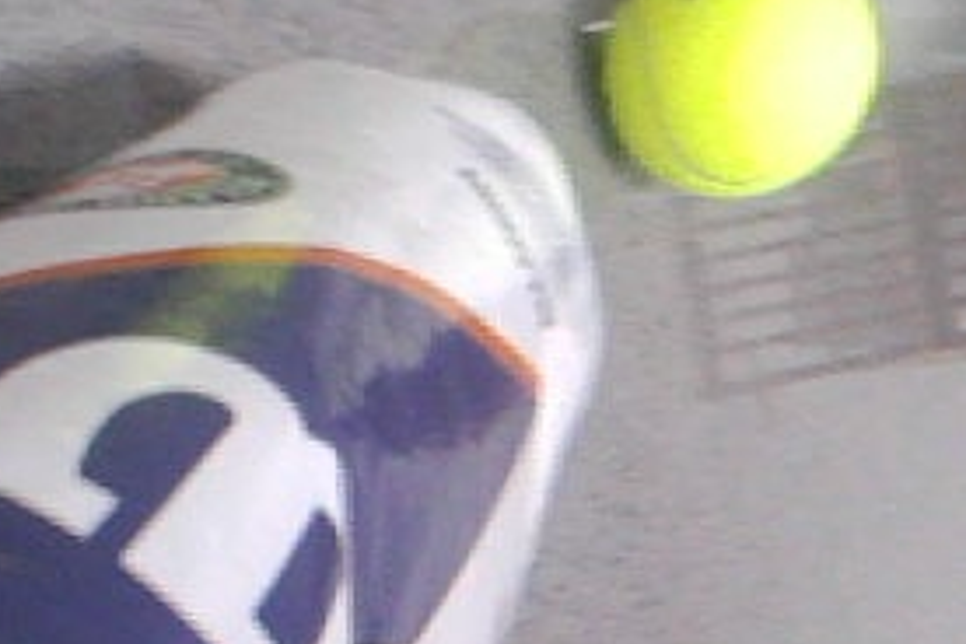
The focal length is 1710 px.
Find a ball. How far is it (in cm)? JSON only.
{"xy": [743, 47], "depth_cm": 40.8}
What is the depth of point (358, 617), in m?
0.125
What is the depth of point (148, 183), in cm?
16.6
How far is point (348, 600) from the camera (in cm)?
12.3
